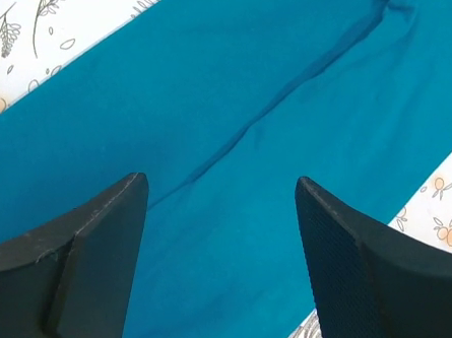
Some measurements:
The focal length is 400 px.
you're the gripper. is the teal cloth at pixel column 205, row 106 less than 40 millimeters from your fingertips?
no

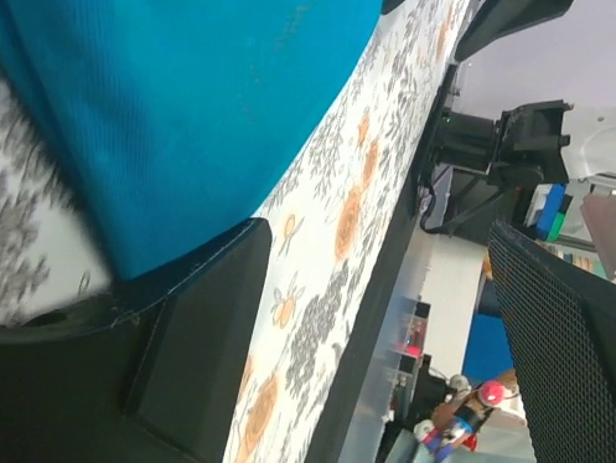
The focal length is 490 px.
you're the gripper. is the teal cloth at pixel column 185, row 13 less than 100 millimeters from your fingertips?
yes

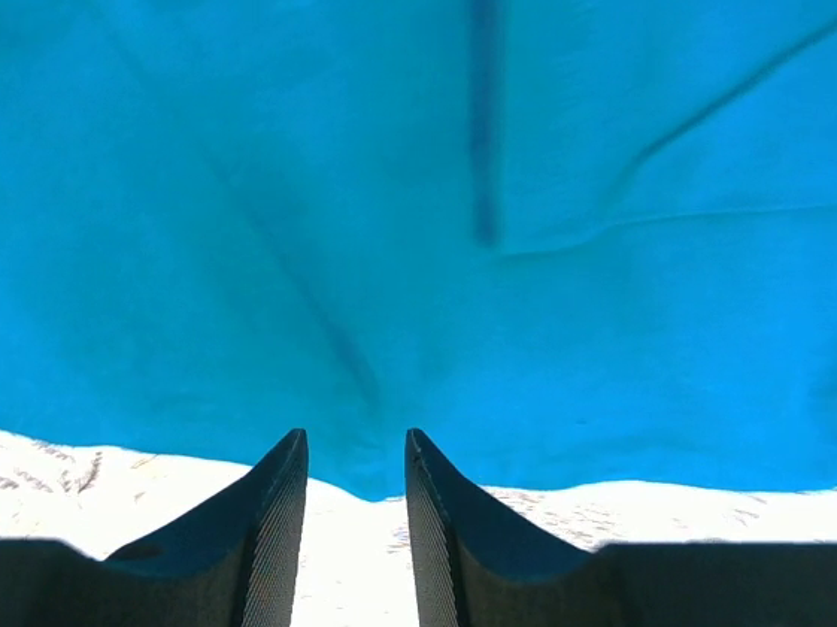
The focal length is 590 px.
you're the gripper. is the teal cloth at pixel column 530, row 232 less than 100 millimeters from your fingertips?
yes

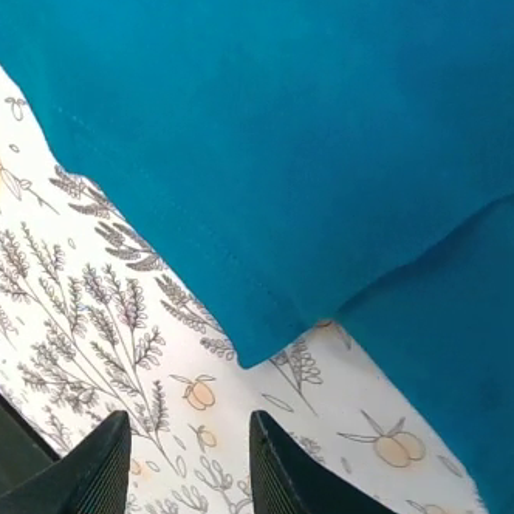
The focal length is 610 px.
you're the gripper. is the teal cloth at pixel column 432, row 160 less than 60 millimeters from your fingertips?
no

